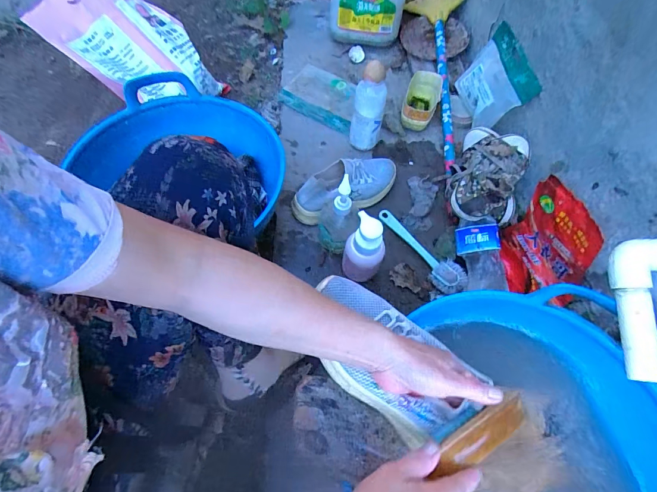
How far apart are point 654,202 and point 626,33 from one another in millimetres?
272

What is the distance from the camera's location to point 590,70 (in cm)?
58.1

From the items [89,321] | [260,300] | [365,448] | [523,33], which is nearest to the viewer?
[260,300]

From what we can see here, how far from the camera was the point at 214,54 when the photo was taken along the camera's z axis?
103.5cm

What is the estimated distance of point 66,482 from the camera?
0.197 m

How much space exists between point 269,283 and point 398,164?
0.579 meters

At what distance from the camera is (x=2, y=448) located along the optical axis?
0.172 meters

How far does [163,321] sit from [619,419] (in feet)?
1.873

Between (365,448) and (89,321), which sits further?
(365,448)

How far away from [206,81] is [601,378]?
0.986 metres

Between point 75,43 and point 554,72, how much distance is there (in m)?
0.996

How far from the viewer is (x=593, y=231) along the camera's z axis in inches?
21.43

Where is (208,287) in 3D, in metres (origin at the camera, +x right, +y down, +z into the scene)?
(-0.094, 0.033, 0.268)

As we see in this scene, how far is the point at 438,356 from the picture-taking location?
0.315 meters

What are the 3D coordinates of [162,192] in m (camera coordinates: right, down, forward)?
(-0.146, -0.047, 0.299)

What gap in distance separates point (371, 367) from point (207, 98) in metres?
0.629

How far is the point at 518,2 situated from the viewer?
0.826 m

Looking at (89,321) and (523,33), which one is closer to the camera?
(89,321)

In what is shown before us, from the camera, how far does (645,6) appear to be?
493 mm

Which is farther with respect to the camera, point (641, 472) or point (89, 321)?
point (641, 472)

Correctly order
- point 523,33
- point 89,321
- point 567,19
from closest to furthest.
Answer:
point 89,321 → point 567,19 → point 523,33

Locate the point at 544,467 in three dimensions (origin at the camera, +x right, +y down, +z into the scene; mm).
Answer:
(271, 278, 427)

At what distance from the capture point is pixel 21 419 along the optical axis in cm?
18.2
